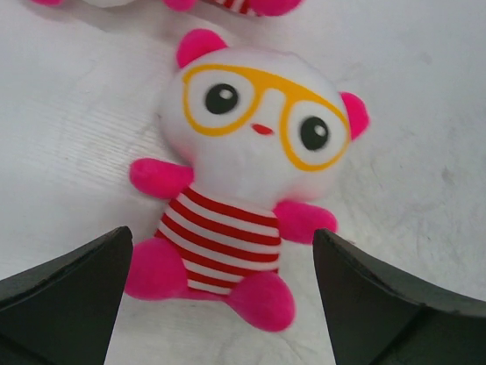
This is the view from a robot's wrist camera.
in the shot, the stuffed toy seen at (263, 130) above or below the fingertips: above
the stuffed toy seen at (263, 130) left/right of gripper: right
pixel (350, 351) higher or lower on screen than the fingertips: lower
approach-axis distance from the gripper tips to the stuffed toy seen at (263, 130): 7.4 cm
